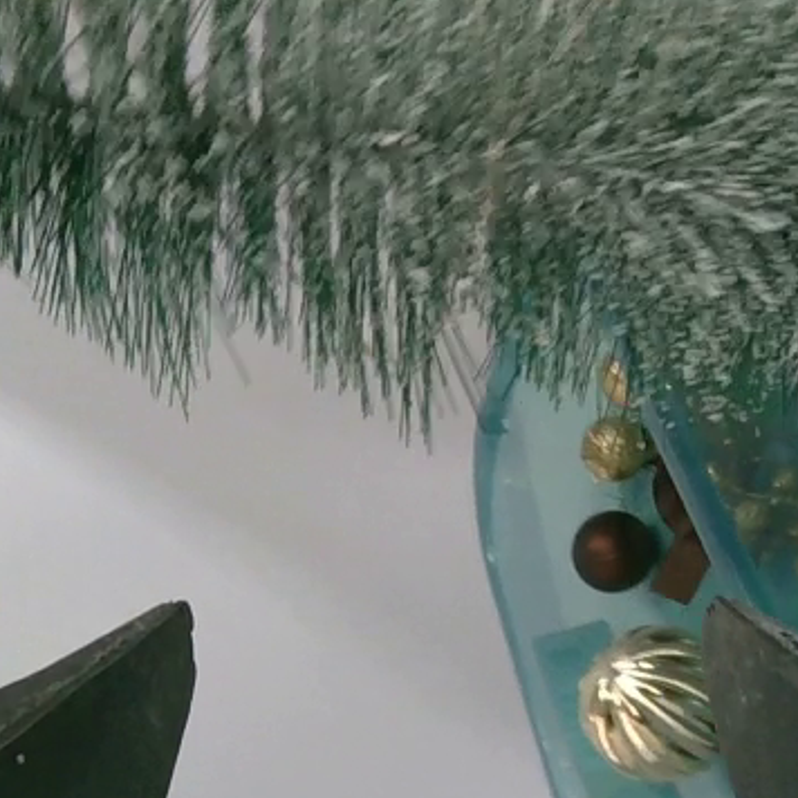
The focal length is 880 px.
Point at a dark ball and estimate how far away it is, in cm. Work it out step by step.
Location: (613, 552)
Edge pixels: (615, 512), (615, 590)
Size in pixels = 590 − 512 = 78 px
True size ≈ 4.4 cm
Distance = focal length × true size ÷ size in pixels = 880 × 4.4 ÷ 78 = 49.6 cm
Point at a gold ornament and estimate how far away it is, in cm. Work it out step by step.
Location: (646, 720)
Edge pixels: (630, 630), (659, 782)
Size in pixels = √((659 − 630)² + (782 − 630)²) = 155 px
True size ≈ 7.3 cm
Distance = focal length × true size ÷ size in pixels = 880 × 7.3 ÷ 155 = 41.4 cm
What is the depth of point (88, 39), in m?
0.167
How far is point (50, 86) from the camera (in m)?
0.171
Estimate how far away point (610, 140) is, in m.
0.171
